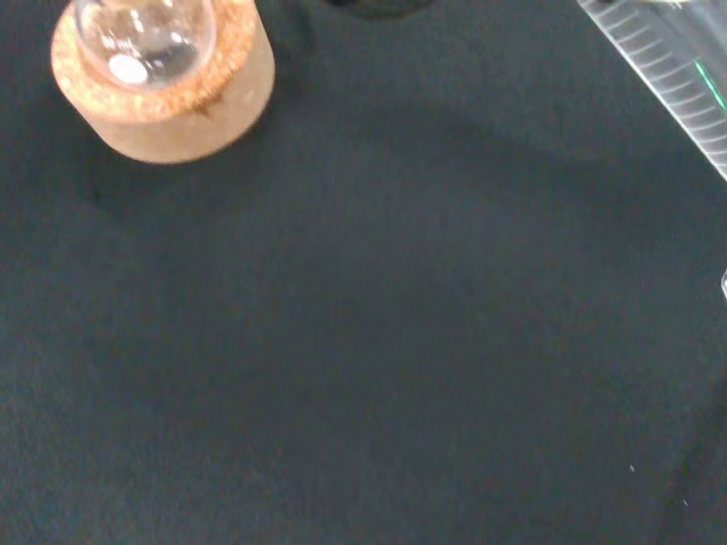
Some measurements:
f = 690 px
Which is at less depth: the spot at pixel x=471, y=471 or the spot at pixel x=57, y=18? the spot at pixel x=471, y=471
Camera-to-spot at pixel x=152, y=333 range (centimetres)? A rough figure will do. 25 centimeters
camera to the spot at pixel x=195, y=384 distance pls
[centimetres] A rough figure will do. 24 centimeters
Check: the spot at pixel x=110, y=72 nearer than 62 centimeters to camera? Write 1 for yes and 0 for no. 1
